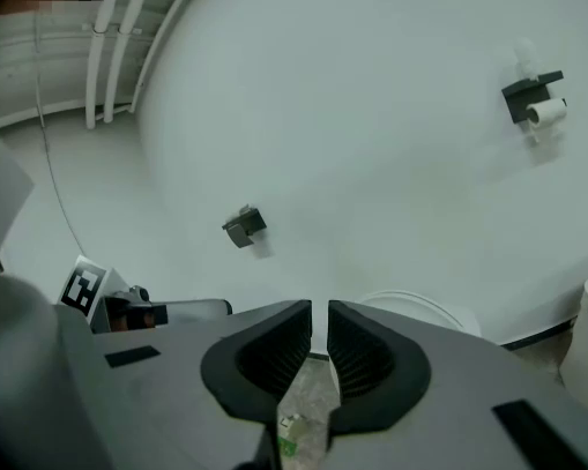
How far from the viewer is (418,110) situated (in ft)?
1.068

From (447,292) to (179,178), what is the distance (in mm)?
1595

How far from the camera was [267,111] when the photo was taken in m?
0.561

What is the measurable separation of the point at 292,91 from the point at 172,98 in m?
0.938

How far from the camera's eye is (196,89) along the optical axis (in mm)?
697

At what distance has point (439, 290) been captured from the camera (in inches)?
19.86

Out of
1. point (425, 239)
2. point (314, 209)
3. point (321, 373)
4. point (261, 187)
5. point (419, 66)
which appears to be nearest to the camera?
point (419, 66)

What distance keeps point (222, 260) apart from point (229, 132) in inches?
32.09

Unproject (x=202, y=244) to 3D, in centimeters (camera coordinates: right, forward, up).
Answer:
(-67.0, 124.1, -7.6)

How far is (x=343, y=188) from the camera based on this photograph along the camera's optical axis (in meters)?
0.548

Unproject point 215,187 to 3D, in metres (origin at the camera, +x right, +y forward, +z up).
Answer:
(-0.428, 0.895, 0.247)

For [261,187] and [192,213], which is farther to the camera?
[192,213]

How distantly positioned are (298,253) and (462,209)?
0.642 metres

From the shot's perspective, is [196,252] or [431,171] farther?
[196,252]

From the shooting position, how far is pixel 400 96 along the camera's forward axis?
0.333 metres

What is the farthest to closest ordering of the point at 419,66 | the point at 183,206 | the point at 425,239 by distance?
1. the point at 183,206
2. the point at 425,239
3. the point at 419,66

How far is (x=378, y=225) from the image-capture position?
53.8 centimetres

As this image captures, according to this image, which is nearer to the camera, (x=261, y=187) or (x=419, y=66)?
(x=419, y=66)

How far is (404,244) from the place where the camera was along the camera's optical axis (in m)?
0.512

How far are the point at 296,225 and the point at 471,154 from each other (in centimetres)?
65.2

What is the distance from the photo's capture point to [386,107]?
0.368 metres

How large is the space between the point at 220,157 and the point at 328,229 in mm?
627

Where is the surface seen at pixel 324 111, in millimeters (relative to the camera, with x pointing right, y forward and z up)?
(86, 464, 388)
